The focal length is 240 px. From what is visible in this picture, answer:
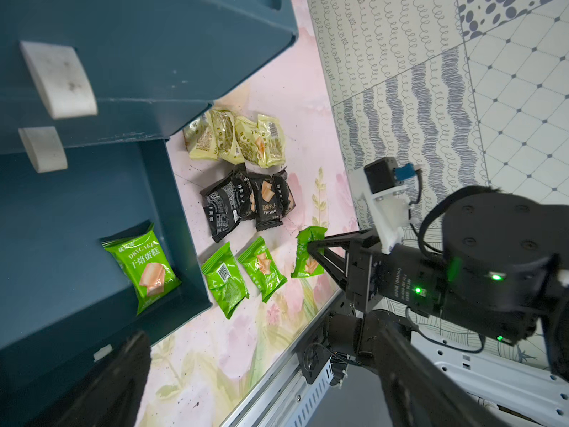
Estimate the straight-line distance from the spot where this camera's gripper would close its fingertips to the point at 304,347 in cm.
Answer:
37.2

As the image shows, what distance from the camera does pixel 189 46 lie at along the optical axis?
9.3 cm

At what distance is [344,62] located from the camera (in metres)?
0.639

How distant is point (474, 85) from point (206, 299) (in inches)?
24.27

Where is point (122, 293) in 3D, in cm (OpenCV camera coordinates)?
(-16.6, 7.6, 23.0)

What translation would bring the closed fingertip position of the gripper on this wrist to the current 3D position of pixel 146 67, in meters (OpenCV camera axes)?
(-0.051, -0.107, 0.001)

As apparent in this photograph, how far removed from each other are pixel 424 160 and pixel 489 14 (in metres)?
0.263

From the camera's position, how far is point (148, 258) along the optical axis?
237 millimetres

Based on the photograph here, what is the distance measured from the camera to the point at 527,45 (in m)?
0.453

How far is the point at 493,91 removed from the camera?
0.494 meters

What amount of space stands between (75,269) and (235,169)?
204mm

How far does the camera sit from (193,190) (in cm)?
30.2

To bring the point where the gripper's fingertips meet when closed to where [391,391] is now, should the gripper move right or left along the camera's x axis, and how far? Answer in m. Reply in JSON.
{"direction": "right", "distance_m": 0.047}

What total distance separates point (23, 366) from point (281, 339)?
31.0 centimetres

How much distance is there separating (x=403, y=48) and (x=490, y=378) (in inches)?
23.33

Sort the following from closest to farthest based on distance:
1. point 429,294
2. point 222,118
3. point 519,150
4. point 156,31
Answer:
point 156,31 < point 429,294 < point 222,118 < point 519,150

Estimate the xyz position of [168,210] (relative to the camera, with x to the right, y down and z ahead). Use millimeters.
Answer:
(-124, -3, 244)

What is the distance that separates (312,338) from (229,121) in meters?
0.372

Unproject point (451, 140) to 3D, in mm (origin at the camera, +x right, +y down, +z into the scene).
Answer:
(359, -150, 554)

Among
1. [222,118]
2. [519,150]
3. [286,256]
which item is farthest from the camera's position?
[519,150]

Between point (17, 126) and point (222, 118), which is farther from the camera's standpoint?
point (222, 118)

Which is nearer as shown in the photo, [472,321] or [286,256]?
[472,321]

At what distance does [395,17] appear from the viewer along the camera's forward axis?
21.69 inches

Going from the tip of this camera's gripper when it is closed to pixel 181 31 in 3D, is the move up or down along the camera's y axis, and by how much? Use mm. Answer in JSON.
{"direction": "up", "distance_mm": 111}

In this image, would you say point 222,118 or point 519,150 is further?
point 519,150

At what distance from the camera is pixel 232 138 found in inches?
12.84

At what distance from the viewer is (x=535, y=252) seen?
0.172m
